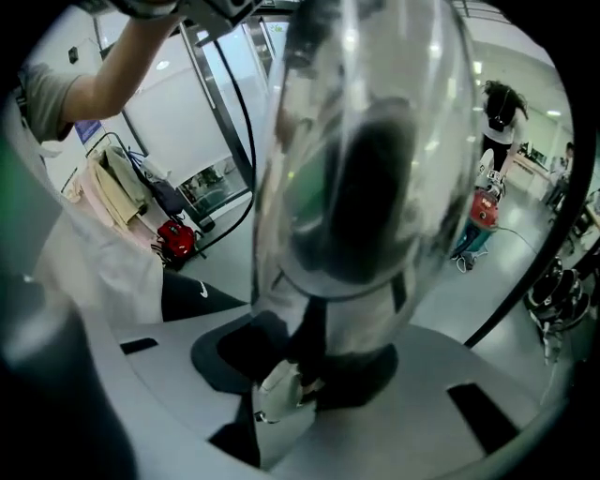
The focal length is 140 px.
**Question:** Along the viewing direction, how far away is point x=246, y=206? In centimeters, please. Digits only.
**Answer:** 188

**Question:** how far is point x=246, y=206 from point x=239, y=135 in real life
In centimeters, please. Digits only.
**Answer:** 95

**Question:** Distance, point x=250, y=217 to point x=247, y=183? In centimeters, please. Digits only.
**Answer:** 63

